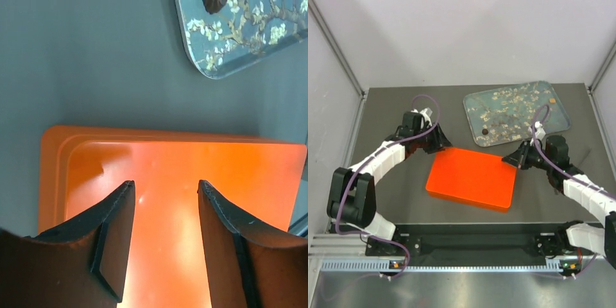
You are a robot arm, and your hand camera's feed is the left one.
Along the camera's viewing axis, the box @ column 174, row 205 is 8.3 inches out.
In the left-right direction, the box @ column 174, row 205 is displaced from the claw by 0.3 inches to the right.
